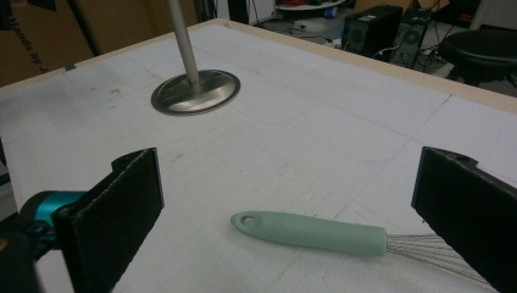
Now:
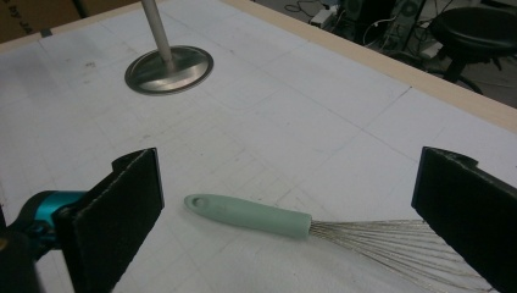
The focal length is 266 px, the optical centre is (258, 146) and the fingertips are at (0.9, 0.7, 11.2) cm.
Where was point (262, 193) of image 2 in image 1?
[316, 209]
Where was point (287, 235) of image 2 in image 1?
[357, 254]
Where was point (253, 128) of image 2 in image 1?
[292, 143]
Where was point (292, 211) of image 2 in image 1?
[361, 225]
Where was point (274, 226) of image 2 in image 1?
[343, 243]
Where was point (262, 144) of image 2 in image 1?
[306, 158]
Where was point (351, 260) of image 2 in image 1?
[440, 282]
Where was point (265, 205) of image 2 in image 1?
[328, 220]
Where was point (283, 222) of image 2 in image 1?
[353, 238]
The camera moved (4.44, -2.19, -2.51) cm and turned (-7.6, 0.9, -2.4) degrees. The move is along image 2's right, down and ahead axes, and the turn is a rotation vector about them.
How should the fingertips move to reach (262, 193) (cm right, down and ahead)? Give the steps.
Same point in image 1: (316, 209)
Lens distortion: small
With the camera's turn undone = (316, 209) rotated by (7.6, -0.9, 2.4) degrees = (308, 175)
Disparity in x = 308 − 262 = 46 px
Pixels from centre = 308 − 258 = 50 px
Depth = (focal length × move right − pixels from centre × move ahead) / disparity = (266 × 4.44 − 50 × (-2.51)) / 46 = (1181.04 − (-125.5)) / 46 = 1306.54 / 46 = 28.4 cm
Right of the camera = (x − centre x) × depth / focal length = (262 − 258) × 28.4 / 266 = 0.4 cm
Down from the camera = (y − centre y) × depth / focal length = (193 − 146) × 28.4 / 266 = 5.0 cm
From the fingertips = (right, down, depth) − fingertips = (0.4, 5.0, 28.4) − (0.9, 0.7, 11.2) = (-0.5, 4.3, 17.2) cm
Would the fingertips close on that exact spot? no
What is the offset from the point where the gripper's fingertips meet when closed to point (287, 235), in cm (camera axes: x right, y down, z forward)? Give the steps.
Same point in image 1: (357, 254)
Lens distortion: small
With the camera's turn undone = (357, 254) rotated by (7.6, -0.9, 2.4) degrees = (344, 218)
Disparity in x = 344 − 287 = 57 px
Pixels from centre = 344 − 258 = 86 px
Depth = (focal length × move right − pixels from centre × move ahead) / disparity = (266 × 4.44 − 86 × (-2.51)) / 57 = (1181.04 − (-215.86)) / 57 = 1396.9 / 57 = 24.5 cm
Right of the camera = (x − centre x) × depth / focal length = (287 − 258) × 24.5 / 266 = 2.7 cm
Down from the camera = (y − centre y) × depth / focal length = (235 − 146) × 24.5 / 266 = 8.2 cm
From the fingertips = (right, down, depth) − fingertips = (2.7, 8.2, 24.5) − (0.9, 0.7, 11.2) = (1.8, 7.5, 13.3) cm
Would the fingertips close on that exact spot? no
